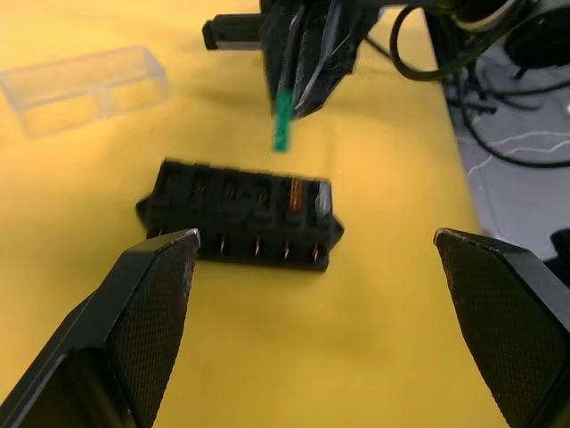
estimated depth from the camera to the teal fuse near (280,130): 0.108 m
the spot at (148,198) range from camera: 0.183 m
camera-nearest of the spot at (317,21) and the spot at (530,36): the spot at (317,21)
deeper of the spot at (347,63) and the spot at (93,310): the spot at (347,63)
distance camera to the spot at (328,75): 0.117 m
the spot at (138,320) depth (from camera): 0.064 m
